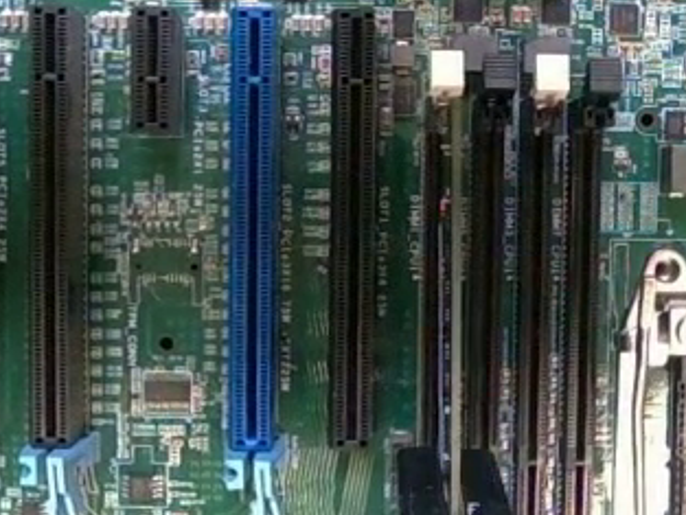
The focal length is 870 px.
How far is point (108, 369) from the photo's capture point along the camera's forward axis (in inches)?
7.42

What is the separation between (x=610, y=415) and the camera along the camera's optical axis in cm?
18.5

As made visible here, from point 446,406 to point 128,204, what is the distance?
0.080 m

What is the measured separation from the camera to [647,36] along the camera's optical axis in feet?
0.593

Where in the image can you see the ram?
[452,356]

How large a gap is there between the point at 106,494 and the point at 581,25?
14.4 centimetres

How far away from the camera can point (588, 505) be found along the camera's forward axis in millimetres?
185

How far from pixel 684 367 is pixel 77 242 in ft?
0.433

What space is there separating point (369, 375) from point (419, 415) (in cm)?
1.4

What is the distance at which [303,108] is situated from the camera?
18.3cm

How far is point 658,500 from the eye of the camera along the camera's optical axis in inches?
7.32

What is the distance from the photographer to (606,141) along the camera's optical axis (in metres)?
0.183

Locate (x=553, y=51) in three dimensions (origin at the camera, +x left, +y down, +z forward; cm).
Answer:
(-4.3, -4.2, 17.4)

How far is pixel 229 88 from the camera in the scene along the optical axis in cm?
18.3

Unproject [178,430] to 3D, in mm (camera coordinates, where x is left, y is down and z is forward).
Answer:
(35, 37, 189)
